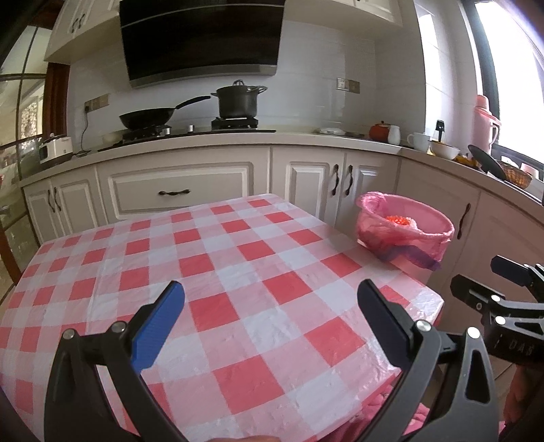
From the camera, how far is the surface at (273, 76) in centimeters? Looks like 105.4 centimetres.
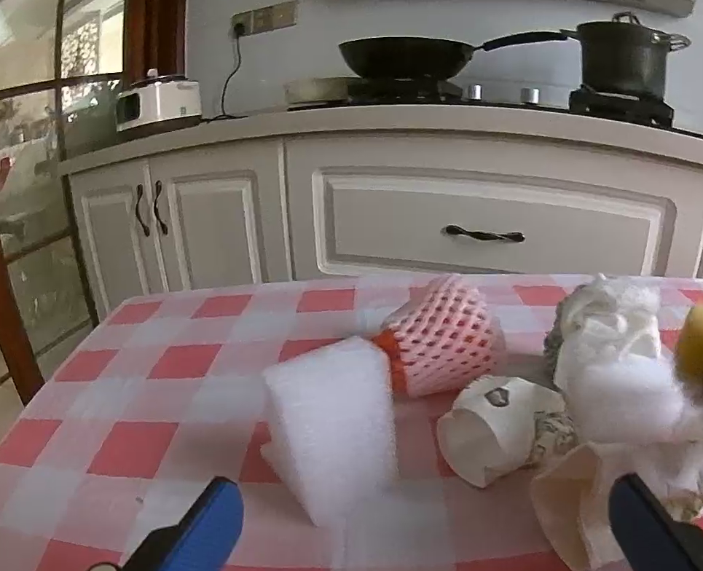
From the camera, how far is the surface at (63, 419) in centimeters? Looks like 29.7 centimetres.
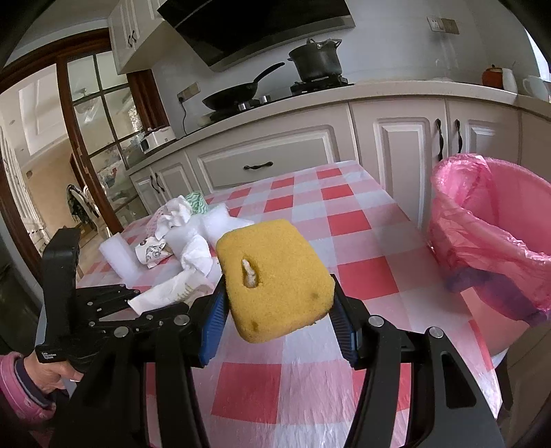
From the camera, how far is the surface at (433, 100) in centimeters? Looks like 38.2 centimetres.
